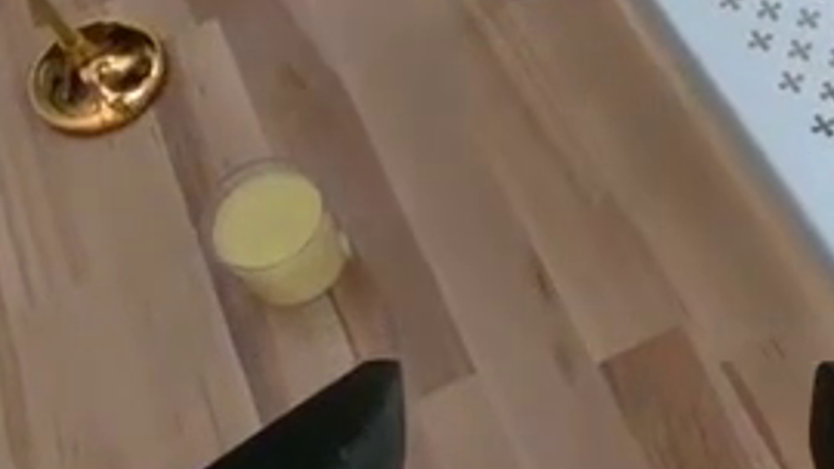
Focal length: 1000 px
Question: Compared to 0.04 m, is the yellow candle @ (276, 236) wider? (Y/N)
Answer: Y

